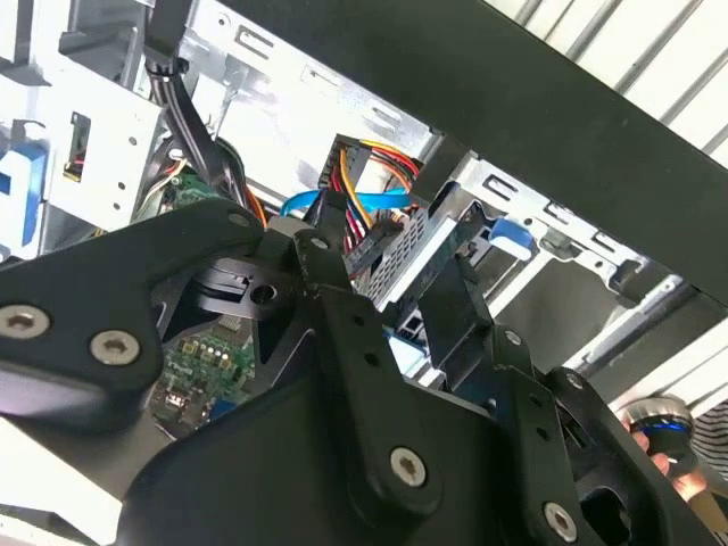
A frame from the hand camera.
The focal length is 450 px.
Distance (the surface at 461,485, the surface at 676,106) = 32.5 cm
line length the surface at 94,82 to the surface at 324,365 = 13.5 cm
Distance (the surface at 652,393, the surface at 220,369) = 42.1 cm
